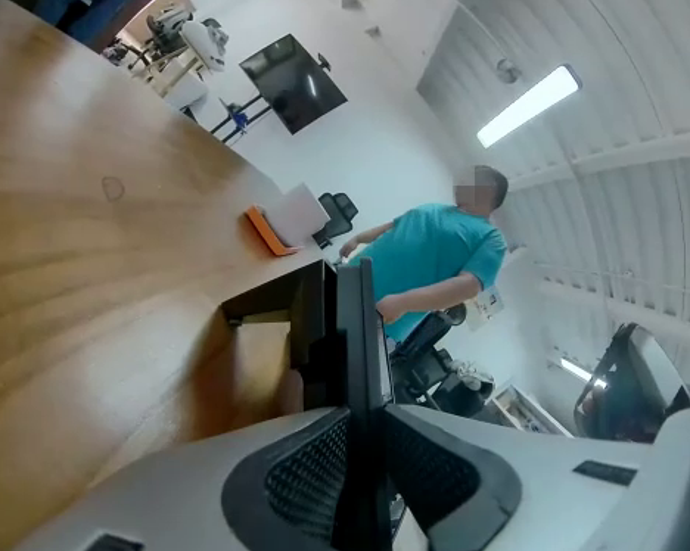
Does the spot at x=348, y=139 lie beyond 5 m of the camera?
No
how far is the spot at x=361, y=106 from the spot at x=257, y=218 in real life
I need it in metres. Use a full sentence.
The straight-line distance between the spot at x=257, y=218 and the spot at x=361, y=106 is 2.98 m.
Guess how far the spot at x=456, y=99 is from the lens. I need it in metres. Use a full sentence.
The spot at x=456, y=99 sits 2.13 m from the camera.
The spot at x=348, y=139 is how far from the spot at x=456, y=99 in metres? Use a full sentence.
The distance of the spot at x=456, y=99 from the spot at x=348, y=139 is about 1.43 m.
